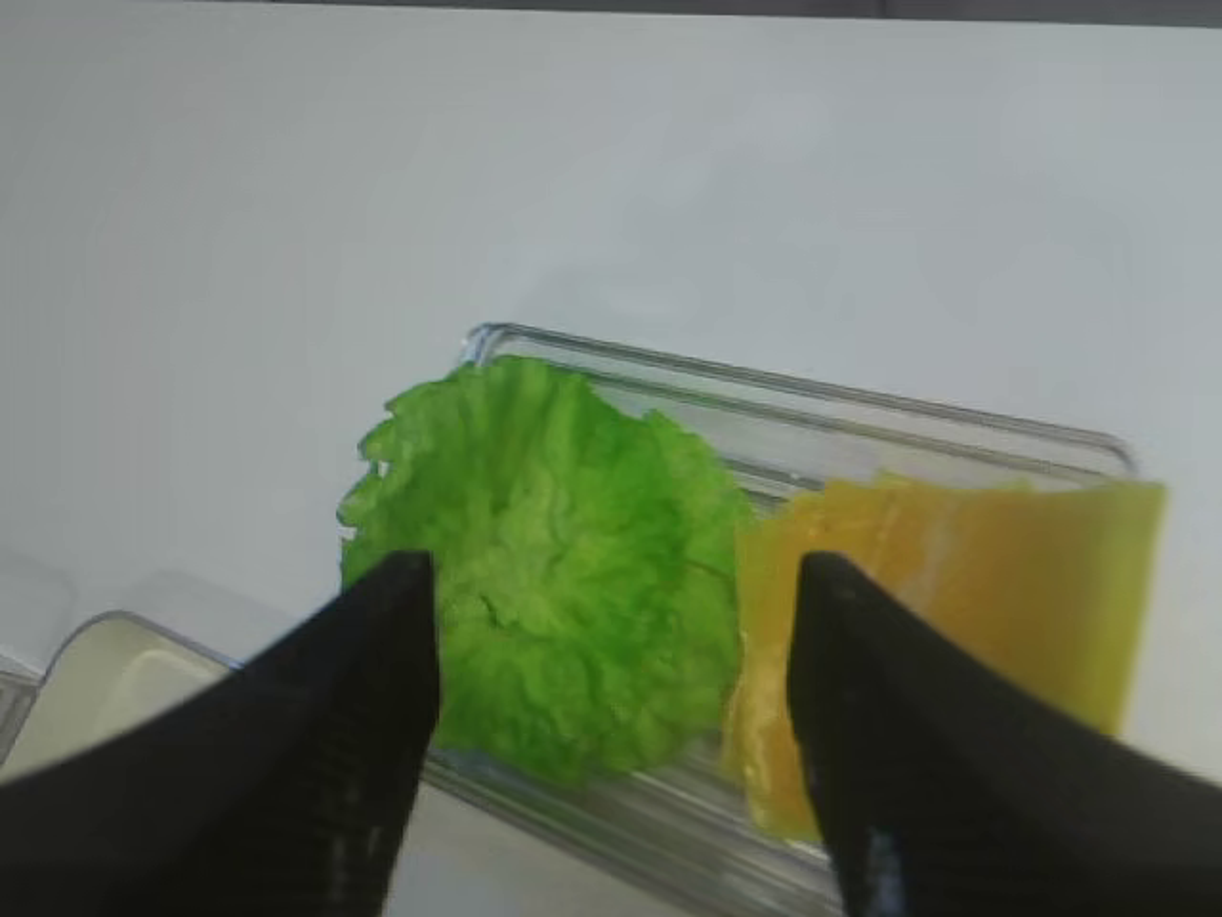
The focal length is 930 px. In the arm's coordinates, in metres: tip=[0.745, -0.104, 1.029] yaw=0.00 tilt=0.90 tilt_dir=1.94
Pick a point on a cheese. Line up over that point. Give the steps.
Cheese: pixel (955, 593)
Where the gripper would land: (866, 760)
Error right in the image ≈ 0.034 m
Error up in the image ≈ 0.036 m
Image right, in the arm's axes = (cos(yaw), sin(yaw)) = (cos(0.00), sin(0.00)) = (1.000, 0.000)
Image up, in the arm's axes = (-sin(yaw), cos(yaw)) = (0.000, 1.000)
Move = error right × image right + error up × image up = 0.034 × (1.000, 0.000) + 0.036 × (0.000, 1.000) = (0.034, 0.036) m
Goal = tip + move = (0.745, -0.104) + (0.034, 0.036) = (0.779, -0.068) m
Length of the move = √(0.034² + 0.036²) = 0.050 m
Lined up before the move (within 0.02 m)? 0.050 ≥ 0.02, so no
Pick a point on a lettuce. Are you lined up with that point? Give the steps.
Lettuce: pixel (554, 593)
Where the gripper would land: (866, 760)
Error right in the image ≈ -0.081 m
Error up in the image ≈ 0.047 m
Image right, in the arm's axes = (cos(yaw), sin(yaw)) = (cos(0.00), sin(0.00)) = (1.000, 0.000)
Image up, in the arm's axes = (-sin(yaw), cos(yaw)) = (0.000, 1.000)
Move = error right × image right + error up × image up = -0.081 × (1.000, 0.000) + 0.047 × (0.000, 1.000) = (-0.081, 0.047) m
Goal = tip + move = (0.745, -0.104) + (-0.081, 0.047) = (0.664, -0.057) m
Length of the move = √((-0.081)² + 0.047²) = 0.094 m
Lined up (within 0.02 m)? 0.094 ≥ 0.02, so no
